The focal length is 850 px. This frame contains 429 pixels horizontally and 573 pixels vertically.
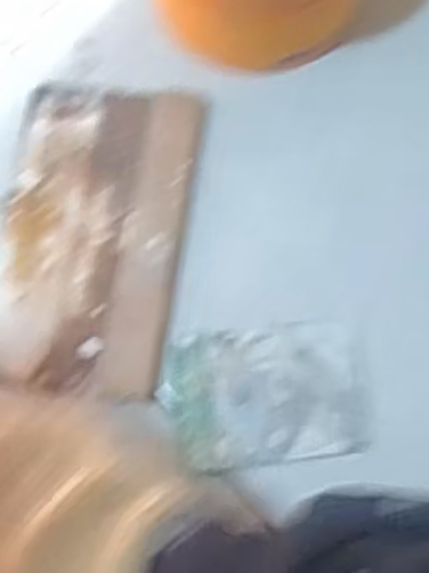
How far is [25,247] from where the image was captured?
0.54 metres

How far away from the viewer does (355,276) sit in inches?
22.54

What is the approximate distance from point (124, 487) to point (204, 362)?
16.3 centimetres

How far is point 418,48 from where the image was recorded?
599 millimetres

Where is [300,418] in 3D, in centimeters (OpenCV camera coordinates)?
(5.1, 7.7, 51.2)

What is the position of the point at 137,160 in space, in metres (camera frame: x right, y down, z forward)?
(-0.050, -0.082, 0.546)

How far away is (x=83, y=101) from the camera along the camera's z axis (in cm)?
57.8

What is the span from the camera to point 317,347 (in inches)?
20.62

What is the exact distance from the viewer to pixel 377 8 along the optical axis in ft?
1.93

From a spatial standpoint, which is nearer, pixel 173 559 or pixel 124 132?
pixel 173 559

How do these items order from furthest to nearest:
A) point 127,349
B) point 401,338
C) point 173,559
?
point 401,338
point 127,349
point 173,559

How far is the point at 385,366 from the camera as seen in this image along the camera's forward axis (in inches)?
21.61

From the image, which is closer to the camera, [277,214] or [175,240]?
[175,240]

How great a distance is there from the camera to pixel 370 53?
0.60 m

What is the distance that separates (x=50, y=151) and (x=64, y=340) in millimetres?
130

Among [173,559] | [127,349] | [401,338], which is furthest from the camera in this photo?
[401,338]

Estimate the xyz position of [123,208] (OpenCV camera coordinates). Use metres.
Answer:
(-0.058, -0.050, 0.540)

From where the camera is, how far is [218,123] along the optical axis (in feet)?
1.91

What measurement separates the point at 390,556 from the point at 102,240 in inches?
11.31

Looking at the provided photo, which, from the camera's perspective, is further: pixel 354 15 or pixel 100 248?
pixel 354 15

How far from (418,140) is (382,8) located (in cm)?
9.9

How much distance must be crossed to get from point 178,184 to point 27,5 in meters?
0.18

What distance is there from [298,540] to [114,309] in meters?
0.23
